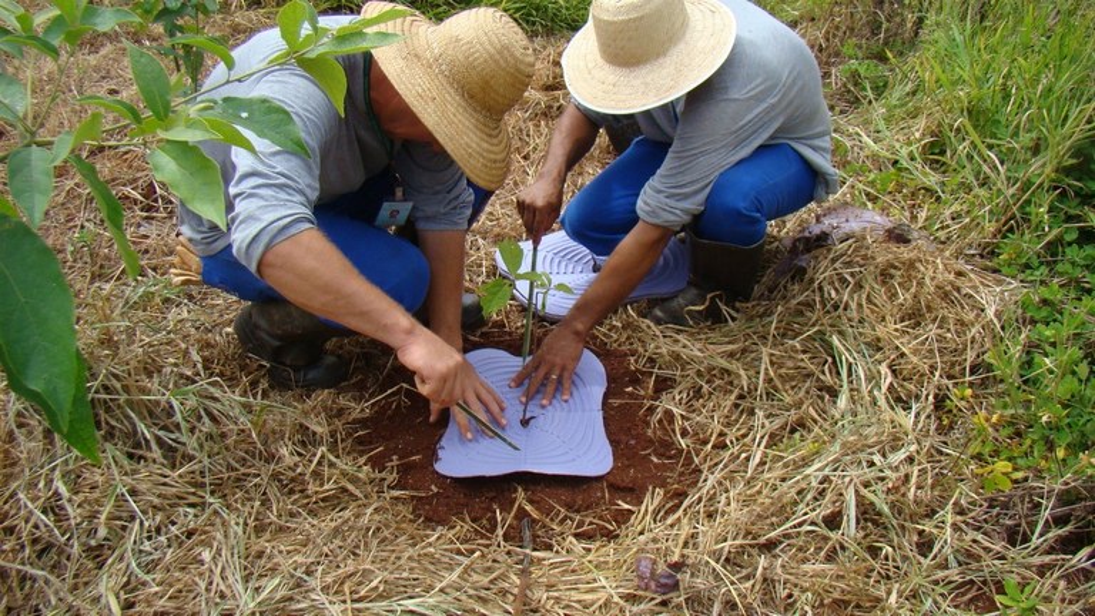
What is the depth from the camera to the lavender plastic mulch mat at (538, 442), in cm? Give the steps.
Opposite edges: (436, 449), (612, 449)
True span across the view ≈ 37.3 cm
Span in pixels = 612 − 436 = 176 px
Focal length ≈ 900 px
Distance from the camera = focal length × true span / span in pixels = 900 × 37.3 / 176 = 190.7 cm
